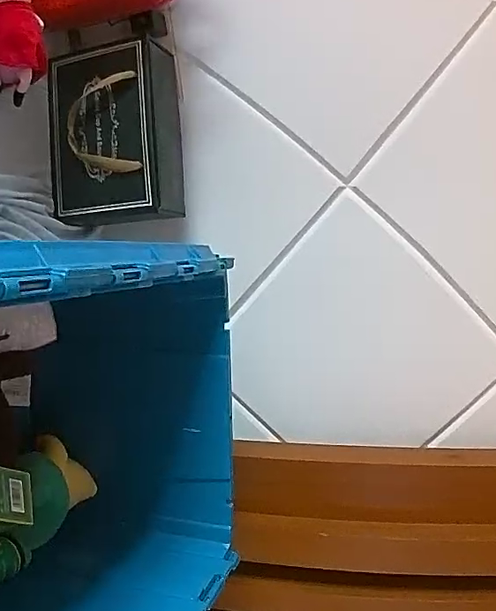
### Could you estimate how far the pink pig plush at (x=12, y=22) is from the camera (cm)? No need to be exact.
Roughly 56 centimetres

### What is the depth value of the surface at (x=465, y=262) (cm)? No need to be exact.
Roughly 83 centimetres

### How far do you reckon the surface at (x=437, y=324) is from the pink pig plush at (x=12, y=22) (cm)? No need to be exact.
Roughly 77 centimetres

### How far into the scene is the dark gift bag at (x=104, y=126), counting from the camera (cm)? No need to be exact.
Roughly 73 centimetres

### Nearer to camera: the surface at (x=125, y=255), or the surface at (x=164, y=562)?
The surface at (x=125, y=255)

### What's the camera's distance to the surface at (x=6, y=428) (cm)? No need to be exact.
Roughly 50 centimetres

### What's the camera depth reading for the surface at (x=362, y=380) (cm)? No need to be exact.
Roughly 92 centimetres

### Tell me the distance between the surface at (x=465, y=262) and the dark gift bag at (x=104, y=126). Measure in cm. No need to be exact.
Roughly 59 centimetres

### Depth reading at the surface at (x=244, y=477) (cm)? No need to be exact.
Roughly 92 centimetres

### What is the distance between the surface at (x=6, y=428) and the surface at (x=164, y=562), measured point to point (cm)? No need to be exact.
Roughly 28 centimetres

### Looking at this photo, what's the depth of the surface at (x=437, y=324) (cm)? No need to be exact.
Roughly 87 centimetres

